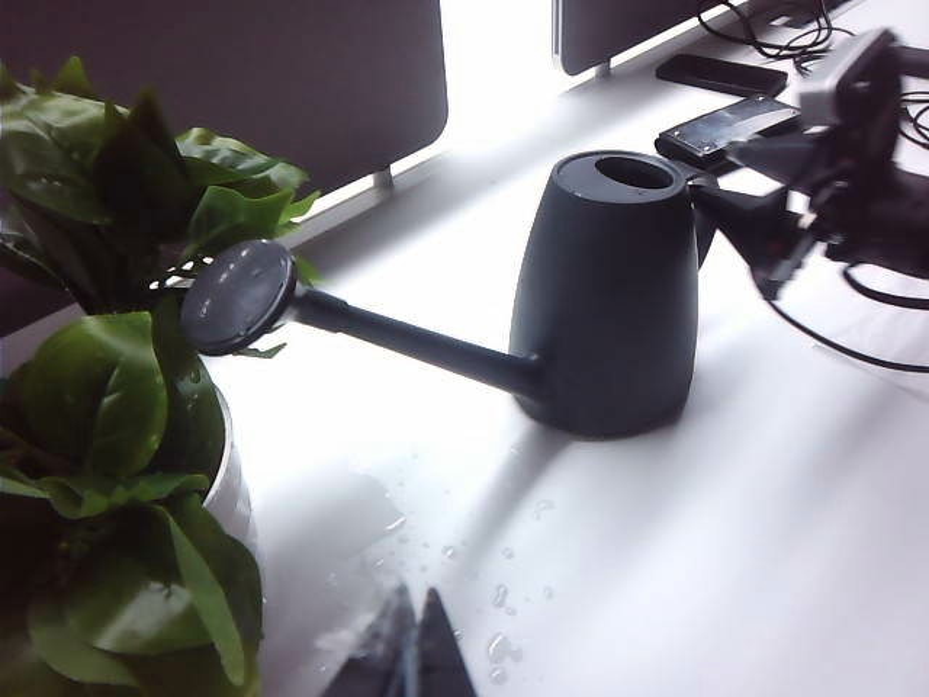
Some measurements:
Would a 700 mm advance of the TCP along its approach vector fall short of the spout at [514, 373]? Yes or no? No
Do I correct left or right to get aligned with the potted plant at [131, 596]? Left
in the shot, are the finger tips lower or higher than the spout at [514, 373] Lower
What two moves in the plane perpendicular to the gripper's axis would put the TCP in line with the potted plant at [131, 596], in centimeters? Left 8.6 cm and down 6.8 cm
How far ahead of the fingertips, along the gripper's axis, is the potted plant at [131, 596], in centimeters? 6.1 cm
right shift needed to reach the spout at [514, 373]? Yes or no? Yes
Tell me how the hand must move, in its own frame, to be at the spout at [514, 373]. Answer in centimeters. Right 3.1 cm, down 14.5 cm and forward 30.8 cm
